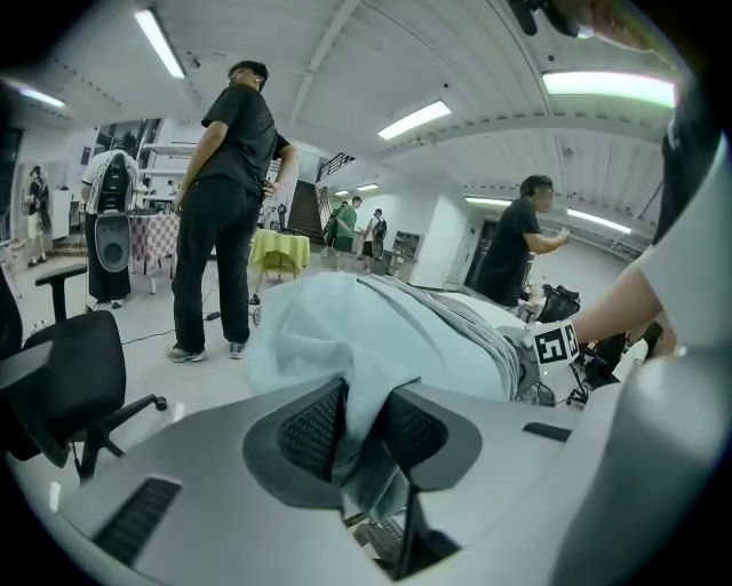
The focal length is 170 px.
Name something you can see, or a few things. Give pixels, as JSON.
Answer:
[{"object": "fabric", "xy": [378, 333]}]

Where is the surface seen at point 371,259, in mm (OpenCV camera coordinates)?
(239, -865, 4319)

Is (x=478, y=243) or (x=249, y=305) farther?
(x=478, y=243)

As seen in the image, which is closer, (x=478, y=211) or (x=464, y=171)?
(x=464, y=171)

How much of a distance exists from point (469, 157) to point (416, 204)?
1.818 m

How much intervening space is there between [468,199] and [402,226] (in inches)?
70.90

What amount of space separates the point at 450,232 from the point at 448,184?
1232 mm

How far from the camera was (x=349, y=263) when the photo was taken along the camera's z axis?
4316 millimetres

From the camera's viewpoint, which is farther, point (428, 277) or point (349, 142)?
point (428, 277)

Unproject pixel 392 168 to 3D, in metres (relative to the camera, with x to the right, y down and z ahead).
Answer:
(0.785, -3.137, 3.754)

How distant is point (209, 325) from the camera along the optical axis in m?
1.101

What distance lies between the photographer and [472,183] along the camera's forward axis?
10.648ft

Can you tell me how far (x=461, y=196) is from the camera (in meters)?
3.853

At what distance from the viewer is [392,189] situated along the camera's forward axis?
4.815 m

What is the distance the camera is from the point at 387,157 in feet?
10.224

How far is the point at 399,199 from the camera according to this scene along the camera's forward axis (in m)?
4.559

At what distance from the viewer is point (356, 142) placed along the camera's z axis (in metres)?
3.035

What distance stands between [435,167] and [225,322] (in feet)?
14.715
